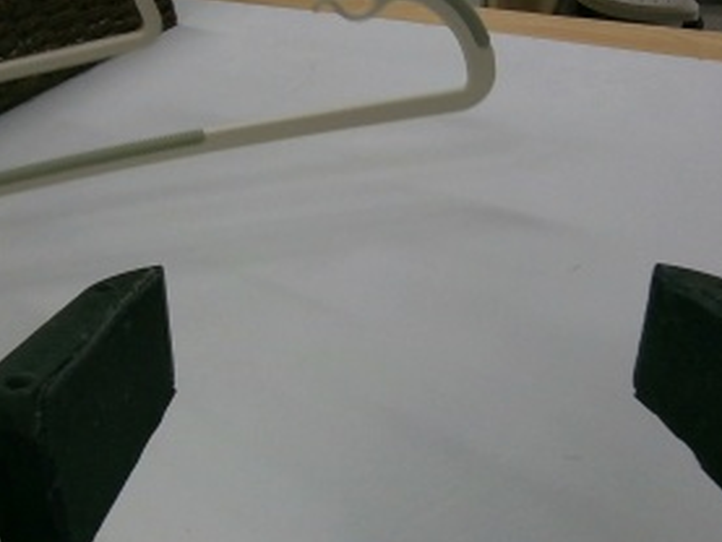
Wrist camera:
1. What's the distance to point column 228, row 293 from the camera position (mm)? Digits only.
262
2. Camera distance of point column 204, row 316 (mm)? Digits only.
253
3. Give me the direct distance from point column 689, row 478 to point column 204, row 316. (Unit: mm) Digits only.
193
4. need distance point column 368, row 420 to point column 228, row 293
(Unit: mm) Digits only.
96
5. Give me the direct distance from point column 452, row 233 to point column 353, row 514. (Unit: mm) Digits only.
140
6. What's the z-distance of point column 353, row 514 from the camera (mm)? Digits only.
182
